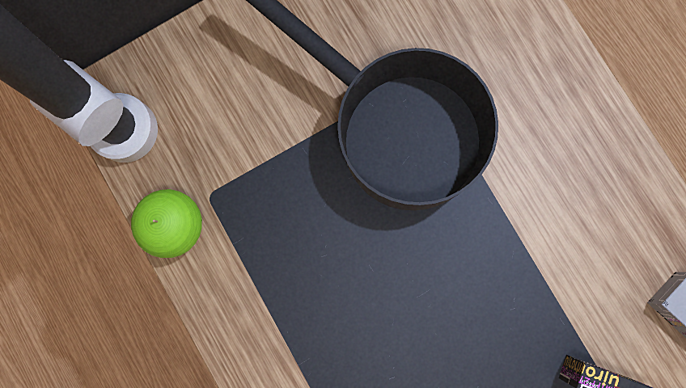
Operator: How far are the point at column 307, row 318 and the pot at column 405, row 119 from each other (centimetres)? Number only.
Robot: 26.5
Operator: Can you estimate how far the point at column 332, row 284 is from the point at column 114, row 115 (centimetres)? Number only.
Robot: 30.8
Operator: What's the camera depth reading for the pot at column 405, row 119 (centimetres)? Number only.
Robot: 79.2
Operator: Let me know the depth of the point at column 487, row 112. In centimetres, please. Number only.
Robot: 72.5
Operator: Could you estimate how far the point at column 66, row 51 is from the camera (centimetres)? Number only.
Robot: 77.8
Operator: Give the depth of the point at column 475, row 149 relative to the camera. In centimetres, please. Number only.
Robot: 78.5
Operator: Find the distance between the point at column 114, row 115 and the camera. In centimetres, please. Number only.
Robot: 68.3
